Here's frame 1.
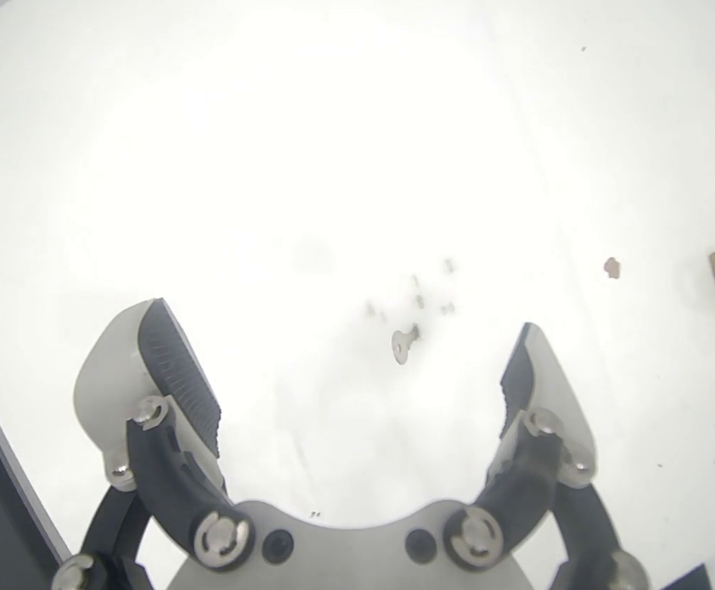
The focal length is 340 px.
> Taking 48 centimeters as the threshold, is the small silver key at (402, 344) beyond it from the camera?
No.
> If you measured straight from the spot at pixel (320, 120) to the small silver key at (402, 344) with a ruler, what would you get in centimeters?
14.7 centimeters.
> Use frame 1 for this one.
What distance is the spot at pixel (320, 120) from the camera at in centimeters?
21.0 centimeters.
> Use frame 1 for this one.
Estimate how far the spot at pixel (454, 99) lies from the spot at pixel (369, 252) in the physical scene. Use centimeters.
11.0 centimeters.
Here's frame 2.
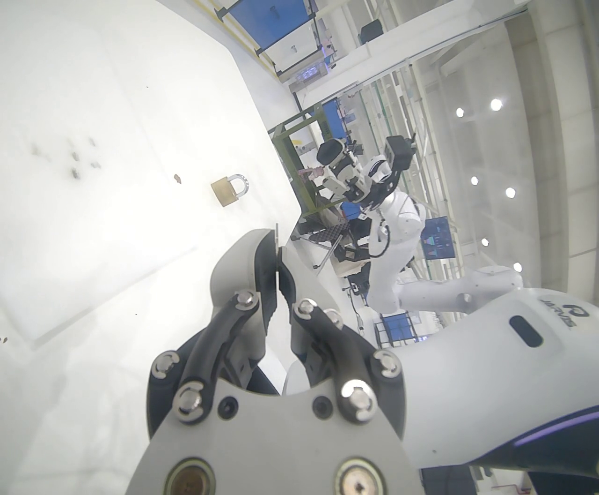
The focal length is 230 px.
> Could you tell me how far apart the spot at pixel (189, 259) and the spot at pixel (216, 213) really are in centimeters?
11.4 centimeters.
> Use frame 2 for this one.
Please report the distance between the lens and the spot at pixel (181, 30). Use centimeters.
45.3 centimeters.
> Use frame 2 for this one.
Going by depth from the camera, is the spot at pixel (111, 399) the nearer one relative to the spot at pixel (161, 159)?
Yes.
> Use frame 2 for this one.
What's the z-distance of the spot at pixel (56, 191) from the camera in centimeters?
17.6 centimeters.
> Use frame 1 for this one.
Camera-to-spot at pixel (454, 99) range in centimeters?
21.1 centimeters.
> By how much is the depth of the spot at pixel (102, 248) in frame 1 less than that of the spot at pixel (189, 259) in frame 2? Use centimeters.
8.6 centimeters.
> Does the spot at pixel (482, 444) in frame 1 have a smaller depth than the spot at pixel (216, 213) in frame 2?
Yes.
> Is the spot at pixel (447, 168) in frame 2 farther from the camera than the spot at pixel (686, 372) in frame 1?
Yes.
